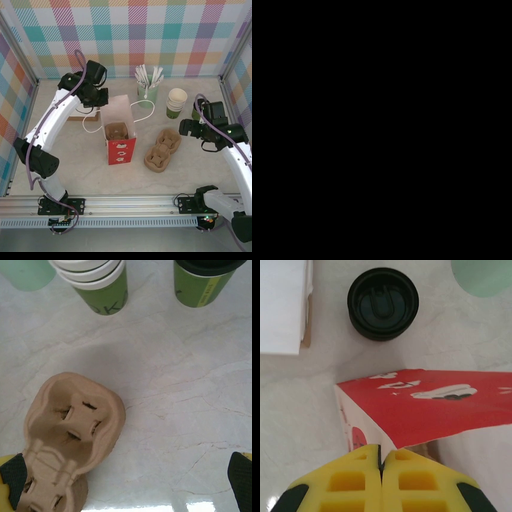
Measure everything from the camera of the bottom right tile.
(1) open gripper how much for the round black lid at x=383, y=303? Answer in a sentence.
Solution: Width-wise, the round black lid at x=383, y=303 comes in at 0.089m.
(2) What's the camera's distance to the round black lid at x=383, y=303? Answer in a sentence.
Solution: In this image, the depth of the round black lid at x=383, y=303 is roughly 0.311m.
